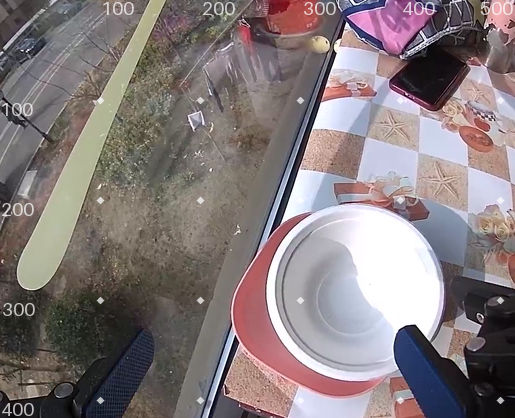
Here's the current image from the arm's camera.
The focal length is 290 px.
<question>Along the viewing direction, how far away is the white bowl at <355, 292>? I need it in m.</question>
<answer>0.219 m</answer>
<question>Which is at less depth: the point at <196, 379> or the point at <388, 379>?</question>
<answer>the point at <388, 379></answer>
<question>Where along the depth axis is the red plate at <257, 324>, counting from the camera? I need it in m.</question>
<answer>0.201 m</answer>
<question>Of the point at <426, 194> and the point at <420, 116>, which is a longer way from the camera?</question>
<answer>the point at <420, 116></answer>
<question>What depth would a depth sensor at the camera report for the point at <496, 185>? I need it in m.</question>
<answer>0.244 m</answer>
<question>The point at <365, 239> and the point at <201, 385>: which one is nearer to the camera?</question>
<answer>the point at <365, 239></answer>
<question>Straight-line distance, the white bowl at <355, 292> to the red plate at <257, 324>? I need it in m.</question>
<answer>0.084 m</answer>
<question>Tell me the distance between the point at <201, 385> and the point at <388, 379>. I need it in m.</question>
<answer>0.517 m</answer>
